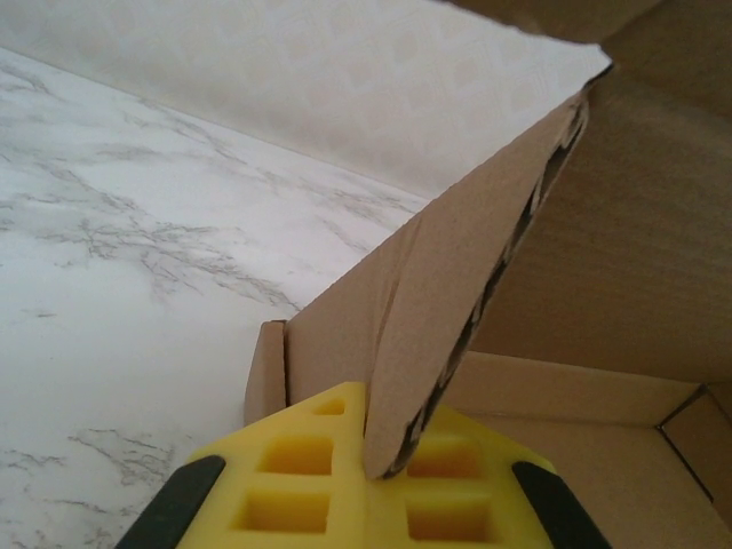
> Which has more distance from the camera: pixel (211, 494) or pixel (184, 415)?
pixel (184, 415)
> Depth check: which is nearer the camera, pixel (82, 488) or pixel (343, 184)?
pixel (82, 488)
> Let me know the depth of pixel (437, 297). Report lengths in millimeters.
69 mm
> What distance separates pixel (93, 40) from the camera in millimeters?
426 mm
